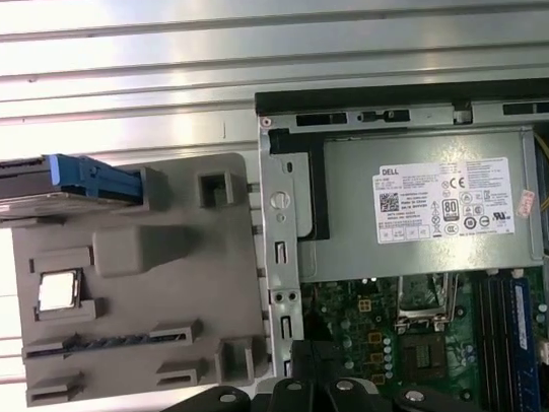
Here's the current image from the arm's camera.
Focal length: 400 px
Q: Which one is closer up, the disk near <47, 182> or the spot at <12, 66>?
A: The disk near <47, 182>, by the look of it.
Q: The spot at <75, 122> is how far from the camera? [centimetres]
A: That's 38.4 centimetres.
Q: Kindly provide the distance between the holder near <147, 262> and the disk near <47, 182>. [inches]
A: It comes to 2.8 inches.
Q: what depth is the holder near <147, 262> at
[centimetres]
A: The camera is 24.1 centimetres from the holder near <147, 262>.
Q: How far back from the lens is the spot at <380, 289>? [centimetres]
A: The camera is 35.6 centimetres from the spot at <380, 289>.
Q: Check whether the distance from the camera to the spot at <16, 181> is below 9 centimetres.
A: No.
